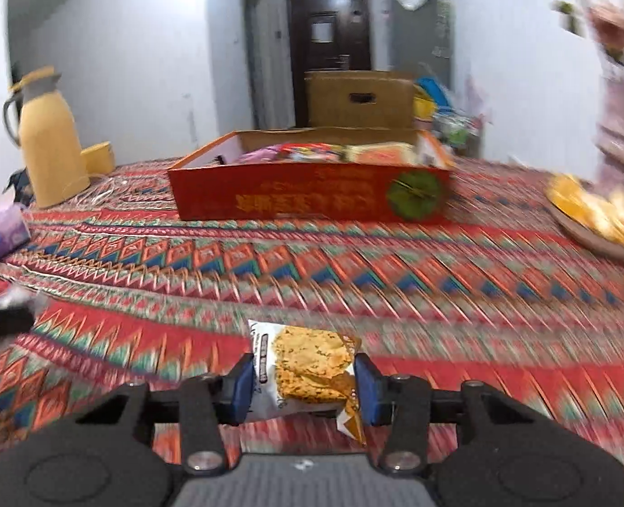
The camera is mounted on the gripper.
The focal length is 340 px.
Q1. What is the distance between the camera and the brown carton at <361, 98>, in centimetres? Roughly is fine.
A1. 115

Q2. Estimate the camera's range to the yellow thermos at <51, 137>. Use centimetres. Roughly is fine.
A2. 52

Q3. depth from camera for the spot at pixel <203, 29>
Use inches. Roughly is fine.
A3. 88

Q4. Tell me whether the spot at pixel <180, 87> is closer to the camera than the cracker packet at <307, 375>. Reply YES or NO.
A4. NO

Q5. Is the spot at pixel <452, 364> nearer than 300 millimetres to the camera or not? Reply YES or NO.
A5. YES

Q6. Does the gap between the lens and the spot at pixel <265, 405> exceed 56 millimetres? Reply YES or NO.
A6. YES

